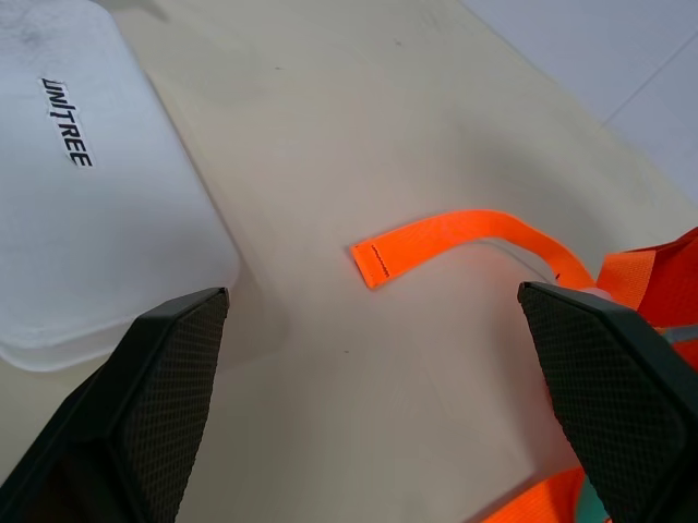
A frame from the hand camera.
The distance from the camera to the strap near 458,241 is 24 cm.
Along the camera's viewing axis, the spot at pixel 149,340 is 7 cm out.
The range from the camera to the spot at pixel 579,344 is 8 cm.
Looking at the spot at pixel 378,236 and the spot at pixel 609,422, the one further back is the spot at pixel 378,236.
The spot at pixel 157,318 sits 7 cm from the camera.
A straight line from the spot at pixel 579,344 to the strap near 458,241 would be 17 cm long.
The picture puts the spot at pixel 211,335 at a depth of 9 cm.
Looking through the camera, the spot at pixel 157,424 is about 6 cm away.
